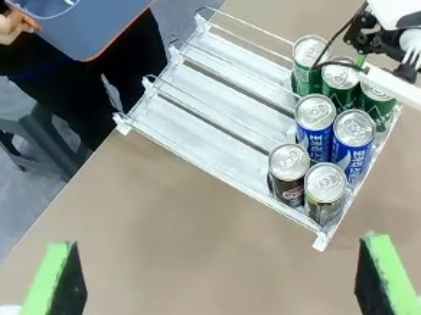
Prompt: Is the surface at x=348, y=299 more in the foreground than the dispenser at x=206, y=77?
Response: Yes

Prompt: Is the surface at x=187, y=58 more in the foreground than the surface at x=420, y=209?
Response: No

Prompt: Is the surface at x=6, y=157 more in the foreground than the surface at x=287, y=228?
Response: No

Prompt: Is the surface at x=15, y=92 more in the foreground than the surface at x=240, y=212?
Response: No

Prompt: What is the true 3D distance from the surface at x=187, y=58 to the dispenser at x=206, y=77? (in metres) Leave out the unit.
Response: 0.051

